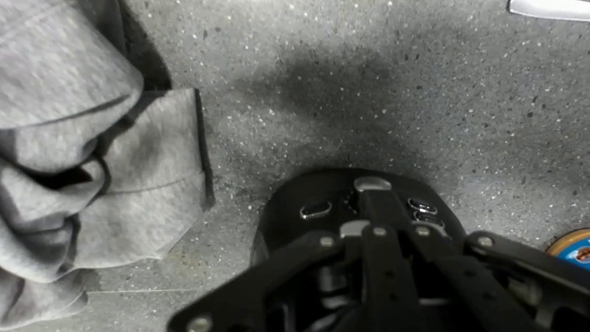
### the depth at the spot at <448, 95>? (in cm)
about 28.0 cm

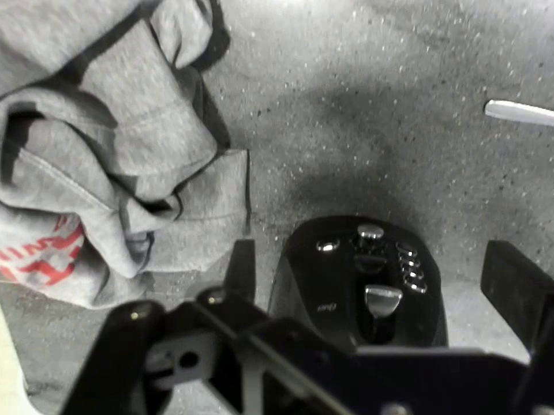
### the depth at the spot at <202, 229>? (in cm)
about 40.7 cm

